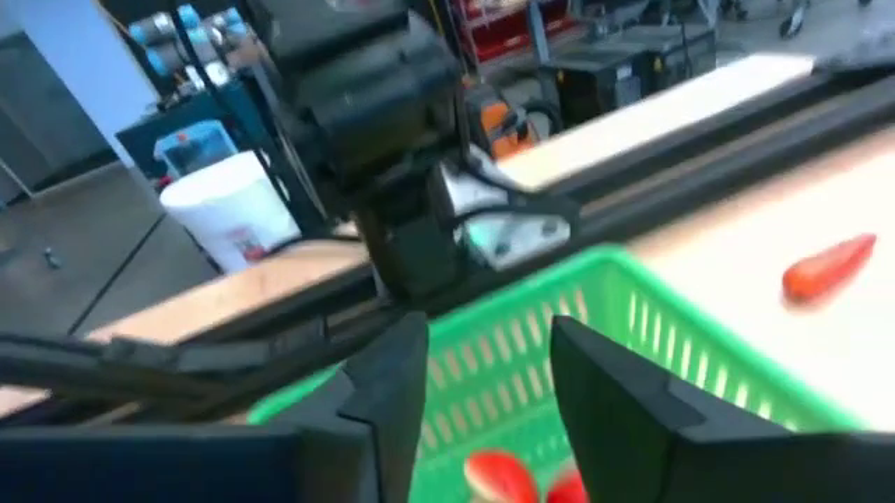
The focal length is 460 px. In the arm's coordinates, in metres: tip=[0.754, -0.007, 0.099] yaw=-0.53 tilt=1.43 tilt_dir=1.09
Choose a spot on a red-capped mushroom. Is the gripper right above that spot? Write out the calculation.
Red-capped mushroom: at (498, 477)
Going straight down, the gripper lands at: (557, 479)
Gap right in the picture ≈ -0.018 m
Gap up in the picture ≈ 0.006 m
Picture right, in the arm's axes = (cos(yaw), sin(yaw)) = (cos(-0.53), sin(-0.53)) = (0.863, -0.506)
Picture up, in the arm's axes = (-sin(yaw), cos(yaw)) = (0.506, 0.863)
Move = gap right · picture right + gap up · picture up = -0.018 · (0.863, -0.506) + 0.006 · (0.506, 0.863) = (-0.012, 0.014) m
Target = tip + move = (0.754, -0.007) + (-0.012, 0.014) = (0.742, 0.007) m
Length of the move = √((-0.012)² + 0.014²) = 0.018 m
Lined up (within 0.02 m)? 0.018 < 0.02, so yes
